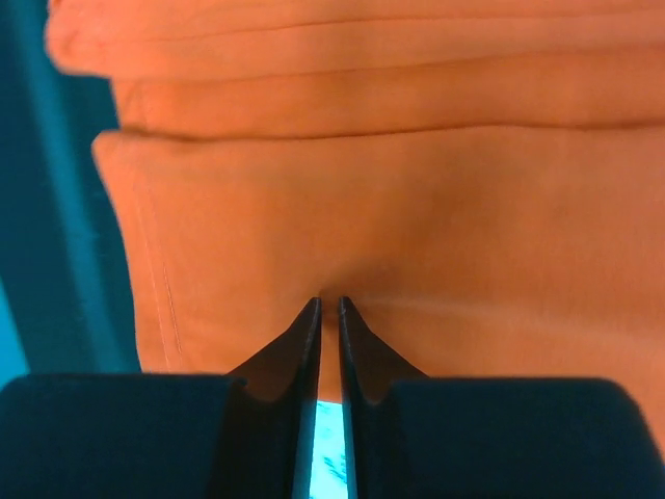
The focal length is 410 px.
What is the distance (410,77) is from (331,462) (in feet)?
0.528

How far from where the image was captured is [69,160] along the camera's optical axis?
0.574 feet

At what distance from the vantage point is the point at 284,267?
0.154 meters

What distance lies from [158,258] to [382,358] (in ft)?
0.393

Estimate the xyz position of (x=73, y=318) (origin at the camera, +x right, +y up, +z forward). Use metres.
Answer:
(-0.136, -0.034, 0.211)

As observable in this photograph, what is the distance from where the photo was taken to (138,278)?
0.181m

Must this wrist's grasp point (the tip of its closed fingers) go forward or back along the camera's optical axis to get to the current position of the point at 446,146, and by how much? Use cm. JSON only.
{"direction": "back", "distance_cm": 2.7}

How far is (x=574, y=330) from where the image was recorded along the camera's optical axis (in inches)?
4.95

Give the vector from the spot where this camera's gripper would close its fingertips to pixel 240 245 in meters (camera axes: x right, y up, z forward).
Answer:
(-0.034, 0.022, 0.008)

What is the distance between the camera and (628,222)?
112mm

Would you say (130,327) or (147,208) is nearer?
(147,208)

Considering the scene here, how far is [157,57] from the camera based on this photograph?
144mm

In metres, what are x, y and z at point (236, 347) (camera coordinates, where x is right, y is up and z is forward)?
(-0.041, -0.040, 0.174)

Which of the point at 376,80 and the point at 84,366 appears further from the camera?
the point at 84,366

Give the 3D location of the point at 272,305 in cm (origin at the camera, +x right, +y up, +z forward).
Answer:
(-2.4, -2.0, 16.1)

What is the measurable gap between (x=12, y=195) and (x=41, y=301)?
2.27 inches

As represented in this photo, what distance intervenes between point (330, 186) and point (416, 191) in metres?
0.028

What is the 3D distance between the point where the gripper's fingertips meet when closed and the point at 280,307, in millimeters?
22

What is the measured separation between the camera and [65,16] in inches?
5.93

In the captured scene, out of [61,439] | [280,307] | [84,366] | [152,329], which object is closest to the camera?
[61,439]

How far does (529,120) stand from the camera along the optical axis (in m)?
0.114

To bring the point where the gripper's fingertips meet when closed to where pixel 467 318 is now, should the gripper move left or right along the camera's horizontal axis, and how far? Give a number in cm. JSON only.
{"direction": "right", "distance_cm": 4.6}

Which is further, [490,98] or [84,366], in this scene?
[84,366]

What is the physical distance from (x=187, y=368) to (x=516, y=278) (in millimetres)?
145

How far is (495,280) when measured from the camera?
0.426ft

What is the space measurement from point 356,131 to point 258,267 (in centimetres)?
6.4

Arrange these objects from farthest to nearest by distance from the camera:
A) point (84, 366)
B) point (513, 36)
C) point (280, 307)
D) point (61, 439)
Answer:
point (84, 366)
point (280, 307)
point (513, 36)
point (61, 439)
